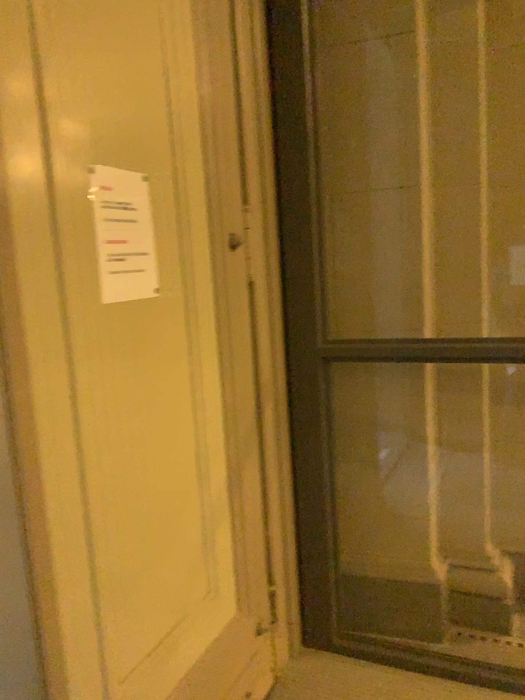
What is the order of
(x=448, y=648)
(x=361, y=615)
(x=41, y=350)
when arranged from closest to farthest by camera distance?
(x=41, y=350), (x=448, y=648), (x=361, y=615)

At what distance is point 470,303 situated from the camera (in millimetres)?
2203

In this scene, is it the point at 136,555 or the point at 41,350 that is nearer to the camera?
the point at 41,350

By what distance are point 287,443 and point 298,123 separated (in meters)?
1.11

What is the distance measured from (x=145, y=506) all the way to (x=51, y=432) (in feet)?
1.35

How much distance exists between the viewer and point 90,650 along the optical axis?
49.2 inches

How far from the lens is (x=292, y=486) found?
2.14 meters

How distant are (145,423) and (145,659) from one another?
58 centimetres

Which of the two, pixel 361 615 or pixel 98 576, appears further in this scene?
pixel 361 615

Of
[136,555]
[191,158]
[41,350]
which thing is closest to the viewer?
[41,350]

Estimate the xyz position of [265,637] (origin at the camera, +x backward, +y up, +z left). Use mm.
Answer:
(-2039, -1036, -14)

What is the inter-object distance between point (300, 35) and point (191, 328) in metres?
1.06

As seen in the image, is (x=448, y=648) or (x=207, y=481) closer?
(x=207, y=481)

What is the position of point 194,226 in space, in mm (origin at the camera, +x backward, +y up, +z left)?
(-1639, 326, 190)

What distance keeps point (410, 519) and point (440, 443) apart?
319mm

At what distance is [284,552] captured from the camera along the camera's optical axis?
216 centimetres

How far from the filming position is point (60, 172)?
1.14m

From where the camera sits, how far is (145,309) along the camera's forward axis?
144 cm

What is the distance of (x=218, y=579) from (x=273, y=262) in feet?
3.43

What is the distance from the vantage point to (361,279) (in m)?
2.15

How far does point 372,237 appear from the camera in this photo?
2.11 metres

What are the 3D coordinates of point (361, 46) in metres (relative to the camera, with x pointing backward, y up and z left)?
(-2.03, 1.04, -0.35)

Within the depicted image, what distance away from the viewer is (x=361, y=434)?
2.22 metres
